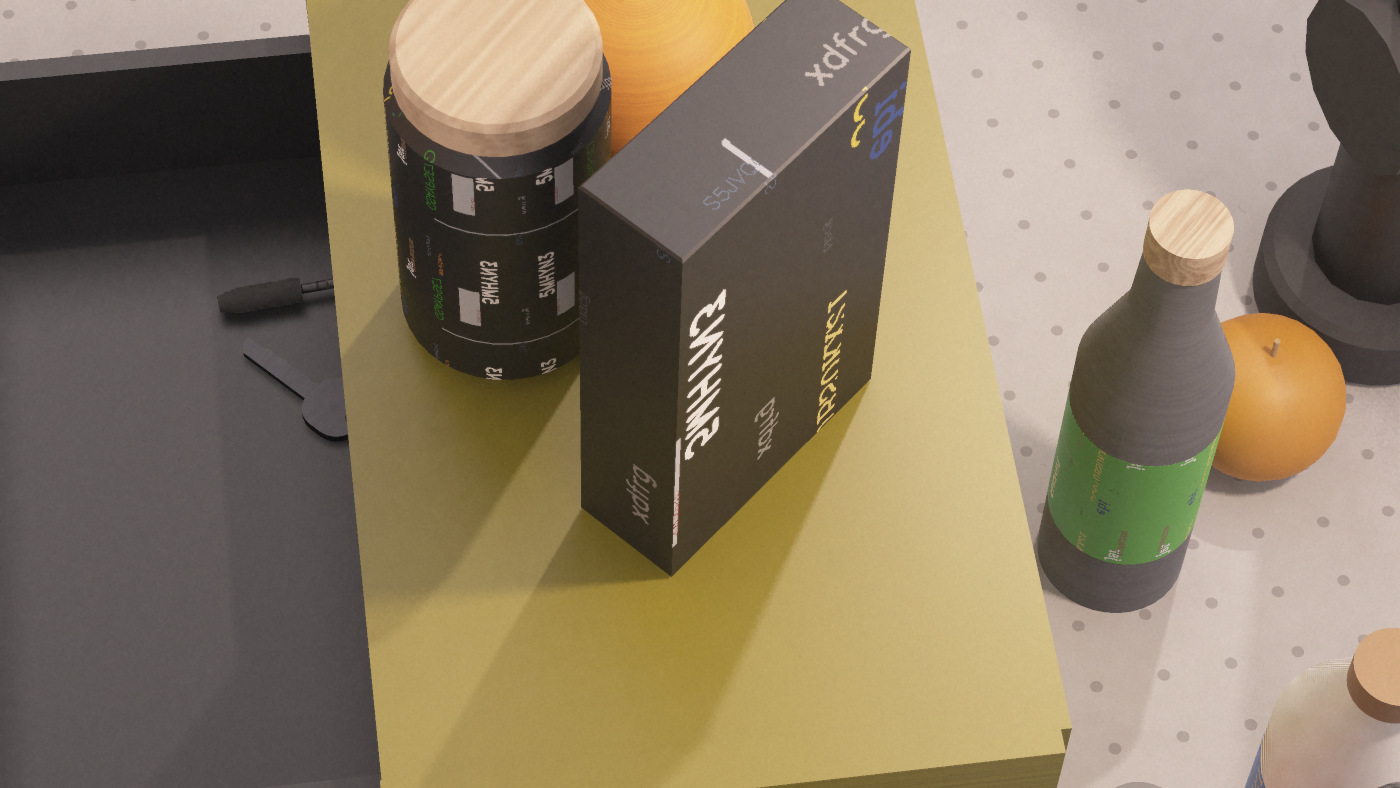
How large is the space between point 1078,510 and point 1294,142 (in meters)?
0.266

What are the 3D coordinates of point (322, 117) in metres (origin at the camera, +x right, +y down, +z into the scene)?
(-0.125, -0.092, 1.143)

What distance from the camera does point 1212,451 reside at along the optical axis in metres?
1.317

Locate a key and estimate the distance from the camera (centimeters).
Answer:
(314, 395), 119.0 centimeters

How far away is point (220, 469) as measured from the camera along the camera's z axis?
1.178 meters

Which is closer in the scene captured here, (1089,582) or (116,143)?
(116,143)

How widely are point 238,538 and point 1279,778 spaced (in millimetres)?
373

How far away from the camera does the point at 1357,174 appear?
138.4 centimetres

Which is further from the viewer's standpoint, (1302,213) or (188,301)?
(1302,213)

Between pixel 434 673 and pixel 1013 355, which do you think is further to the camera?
pixel 1013 355

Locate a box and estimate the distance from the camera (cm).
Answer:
(735, 274), 94.5 cm

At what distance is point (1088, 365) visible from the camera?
1.286 meters

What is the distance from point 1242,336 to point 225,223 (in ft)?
1.392

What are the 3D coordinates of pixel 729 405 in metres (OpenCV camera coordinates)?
(0.009, 0.003, 1.003)

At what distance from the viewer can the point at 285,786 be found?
41.24 inches

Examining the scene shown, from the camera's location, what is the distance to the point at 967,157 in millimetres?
1517

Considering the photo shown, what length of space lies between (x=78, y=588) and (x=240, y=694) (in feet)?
0.226

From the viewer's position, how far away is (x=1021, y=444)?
1438 mm

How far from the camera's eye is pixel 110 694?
3.709ft
